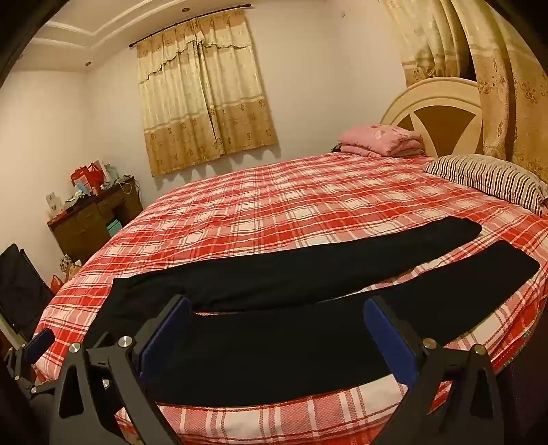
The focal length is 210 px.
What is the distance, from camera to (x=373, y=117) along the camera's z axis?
1.71 metres

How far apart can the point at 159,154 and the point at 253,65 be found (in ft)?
5.02

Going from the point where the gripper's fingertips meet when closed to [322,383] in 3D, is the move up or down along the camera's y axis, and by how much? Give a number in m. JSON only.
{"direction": "down", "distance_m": 0.137}

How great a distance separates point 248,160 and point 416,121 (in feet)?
6.02

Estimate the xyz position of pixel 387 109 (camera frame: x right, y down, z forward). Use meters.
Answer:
(0.973, -1.100, 1.408)

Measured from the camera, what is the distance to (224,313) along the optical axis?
0.33m

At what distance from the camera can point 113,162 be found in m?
2.12

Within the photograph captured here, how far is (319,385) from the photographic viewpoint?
196mm

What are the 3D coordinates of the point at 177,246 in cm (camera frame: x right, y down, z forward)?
(-29.1, 3.4, 57.6)

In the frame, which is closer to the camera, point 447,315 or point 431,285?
point 447,315

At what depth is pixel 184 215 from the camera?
2.693 ft

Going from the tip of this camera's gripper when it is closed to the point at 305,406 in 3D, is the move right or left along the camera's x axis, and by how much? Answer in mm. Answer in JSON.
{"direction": "right", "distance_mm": 32}

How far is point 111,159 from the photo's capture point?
209.4cm

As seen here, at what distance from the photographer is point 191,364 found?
239mm

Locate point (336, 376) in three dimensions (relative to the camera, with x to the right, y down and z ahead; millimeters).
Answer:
(72, 167, 201)

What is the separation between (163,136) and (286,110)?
1.49 meters

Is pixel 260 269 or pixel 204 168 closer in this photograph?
pixel 260 269

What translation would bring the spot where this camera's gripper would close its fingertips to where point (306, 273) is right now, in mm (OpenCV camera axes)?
(52, 32, 237)

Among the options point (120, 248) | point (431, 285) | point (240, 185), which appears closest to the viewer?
point (431, 285)

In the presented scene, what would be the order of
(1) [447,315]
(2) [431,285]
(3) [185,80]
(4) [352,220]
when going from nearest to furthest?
(1) [447,315] < (2) [431,285] < (4) [352,220] < (3) [185,80]

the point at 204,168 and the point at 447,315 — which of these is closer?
the point at 447,315

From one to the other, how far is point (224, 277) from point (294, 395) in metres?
0.26

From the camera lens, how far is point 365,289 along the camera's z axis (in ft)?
1.01

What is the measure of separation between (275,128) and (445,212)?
85.17 inches

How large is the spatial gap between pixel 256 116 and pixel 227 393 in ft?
8.00

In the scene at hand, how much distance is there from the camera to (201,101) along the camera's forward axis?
6.260 feet

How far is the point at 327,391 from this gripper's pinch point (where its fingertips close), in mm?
167
